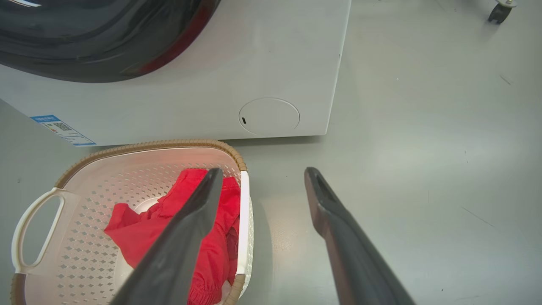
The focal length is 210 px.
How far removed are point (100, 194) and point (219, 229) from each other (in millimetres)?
227

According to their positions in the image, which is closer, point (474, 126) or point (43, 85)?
point (43, 85)

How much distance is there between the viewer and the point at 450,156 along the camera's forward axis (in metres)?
0.393

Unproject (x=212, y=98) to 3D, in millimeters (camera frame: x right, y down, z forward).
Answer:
(-93, -114, 337)

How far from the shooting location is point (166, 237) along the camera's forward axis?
6.8cm

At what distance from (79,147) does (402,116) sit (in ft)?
2.671

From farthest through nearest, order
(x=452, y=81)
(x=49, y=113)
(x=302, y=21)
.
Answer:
(x=452, y=81) > (x=49, y=113) > (x=302, y=21)

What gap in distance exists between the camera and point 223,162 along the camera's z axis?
30.8 cm

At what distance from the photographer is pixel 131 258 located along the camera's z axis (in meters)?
0.301

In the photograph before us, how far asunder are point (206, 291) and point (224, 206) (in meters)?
0.117

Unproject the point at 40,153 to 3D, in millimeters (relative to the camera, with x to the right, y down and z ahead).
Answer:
(-666, -44, 581)

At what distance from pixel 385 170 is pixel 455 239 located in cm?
15.3

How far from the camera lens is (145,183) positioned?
366 millimetres

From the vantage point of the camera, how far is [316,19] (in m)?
0.232

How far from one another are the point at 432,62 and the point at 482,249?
0.464 meters

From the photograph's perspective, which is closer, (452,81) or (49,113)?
(49,113)

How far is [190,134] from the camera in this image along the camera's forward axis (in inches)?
16.60

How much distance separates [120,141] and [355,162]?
502 mm

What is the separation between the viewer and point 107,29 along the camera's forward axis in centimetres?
22.4

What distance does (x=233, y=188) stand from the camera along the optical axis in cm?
31.1

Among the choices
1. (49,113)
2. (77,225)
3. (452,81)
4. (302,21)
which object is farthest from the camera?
(452,81)

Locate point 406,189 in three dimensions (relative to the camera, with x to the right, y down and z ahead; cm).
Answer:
(24.6, 3.8, 37.2)

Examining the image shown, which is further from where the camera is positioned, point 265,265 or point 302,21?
point 265,265
